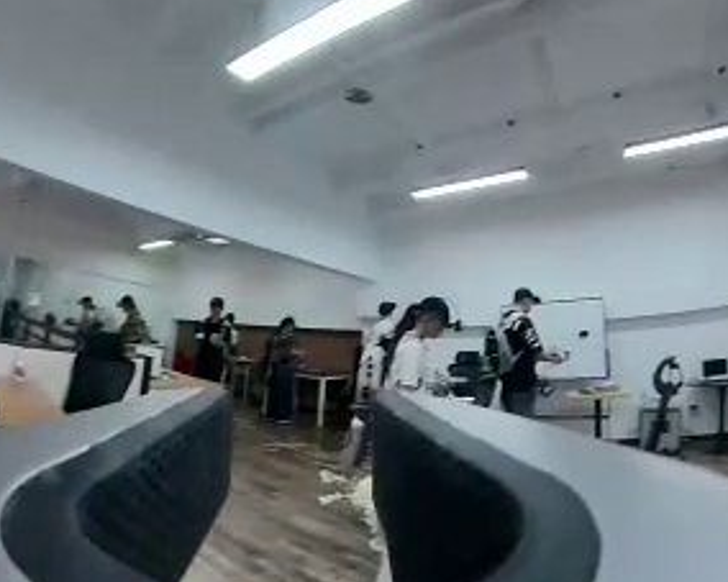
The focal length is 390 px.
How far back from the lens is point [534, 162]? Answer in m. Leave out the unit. 4.51
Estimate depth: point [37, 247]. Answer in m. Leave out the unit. 3.88
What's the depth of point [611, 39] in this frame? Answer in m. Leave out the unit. 2.55
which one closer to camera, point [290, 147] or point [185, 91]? point [185, 91]
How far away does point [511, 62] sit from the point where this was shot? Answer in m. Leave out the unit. 2.95
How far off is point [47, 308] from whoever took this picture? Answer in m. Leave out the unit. 3.93
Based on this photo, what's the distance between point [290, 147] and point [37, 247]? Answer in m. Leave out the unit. 3.57
